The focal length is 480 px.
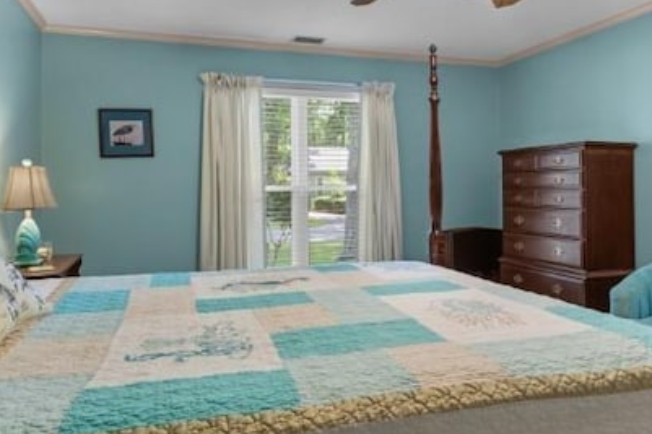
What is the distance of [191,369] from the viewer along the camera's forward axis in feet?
3.52

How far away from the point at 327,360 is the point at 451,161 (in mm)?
3974

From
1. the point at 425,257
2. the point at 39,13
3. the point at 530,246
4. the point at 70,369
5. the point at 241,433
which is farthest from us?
the point at 425,257

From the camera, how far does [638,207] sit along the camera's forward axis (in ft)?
11.6

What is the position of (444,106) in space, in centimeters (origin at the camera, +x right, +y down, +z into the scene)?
(117, -111, 476)

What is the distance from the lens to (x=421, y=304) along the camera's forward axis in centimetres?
168

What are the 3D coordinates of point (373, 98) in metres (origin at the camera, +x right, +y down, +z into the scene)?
(0.43, -1.10, 4.37)

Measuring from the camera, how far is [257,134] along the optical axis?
160 inches

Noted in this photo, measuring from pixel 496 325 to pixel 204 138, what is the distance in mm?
3056

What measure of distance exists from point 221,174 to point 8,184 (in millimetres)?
1664

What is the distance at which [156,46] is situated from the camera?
379cm

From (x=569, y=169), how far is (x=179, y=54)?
3110mm

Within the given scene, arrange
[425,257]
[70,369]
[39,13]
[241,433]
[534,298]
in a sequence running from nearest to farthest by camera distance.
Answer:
[241,433], [70,369], [534,298], [39,13], [425,257]

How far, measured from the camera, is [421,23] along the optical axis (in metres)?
3.64

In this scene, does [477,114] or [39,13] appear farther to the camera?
[477,114]

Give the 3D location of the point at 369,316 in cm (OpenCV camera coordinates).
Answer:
(13, 31, 153)

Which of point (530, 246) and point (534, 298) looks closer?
point (534, 298)

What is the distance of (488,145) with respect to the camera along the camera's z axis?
494cm

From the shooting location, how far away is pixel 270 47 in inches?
160

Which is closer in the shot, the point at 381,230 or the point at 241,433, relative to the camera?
the point at 241,433

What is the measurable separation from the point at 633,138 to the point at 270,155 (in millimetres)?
2808

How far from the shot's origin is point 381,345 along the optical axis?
4.09 feet

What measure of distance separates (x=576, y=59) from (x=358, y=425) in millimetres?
4059
